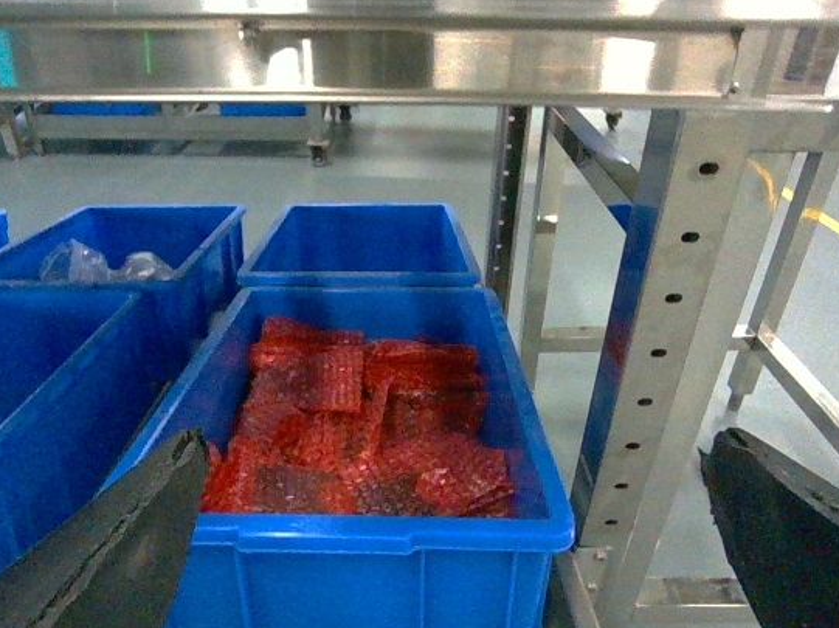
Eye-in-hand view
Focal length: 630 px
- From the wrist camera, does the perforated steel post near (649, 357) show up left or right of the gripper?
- right
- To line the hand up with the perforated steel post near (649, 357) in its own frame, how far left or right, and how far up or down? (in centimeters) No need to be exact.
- right by 18 cm; down by 21 cm
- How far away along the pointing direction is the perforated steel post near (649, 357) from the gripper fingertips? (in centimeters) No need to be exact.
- 32 cm
